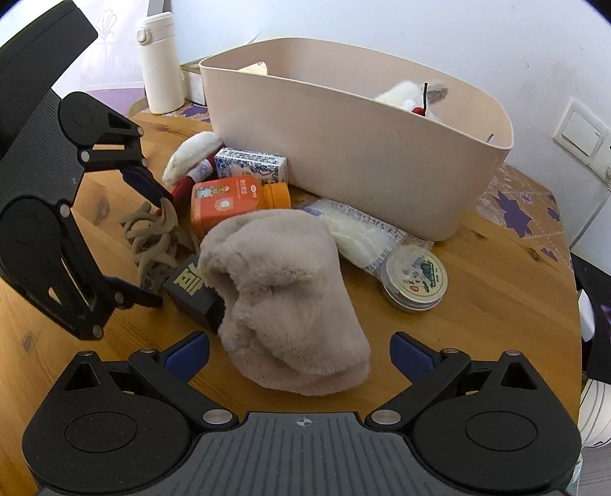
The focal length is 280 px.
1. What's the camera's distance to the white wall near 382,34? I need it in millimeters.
319 mm or so.
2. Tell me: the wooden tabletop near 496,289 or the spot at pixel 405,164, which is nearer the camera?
The spot at pixel 405,164, it seems.
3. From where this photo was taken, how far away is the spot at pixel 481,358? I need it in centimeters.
The camera is 18.5 cm from the spot at pixel 481,358.
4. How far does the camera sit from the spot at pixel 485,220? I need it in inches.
It's about 10.9 in away.
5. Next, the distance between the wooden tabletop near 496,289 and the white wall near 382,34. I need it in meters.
About 0.398 m.
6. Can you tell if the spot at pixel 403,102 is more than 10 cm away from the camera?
Yes
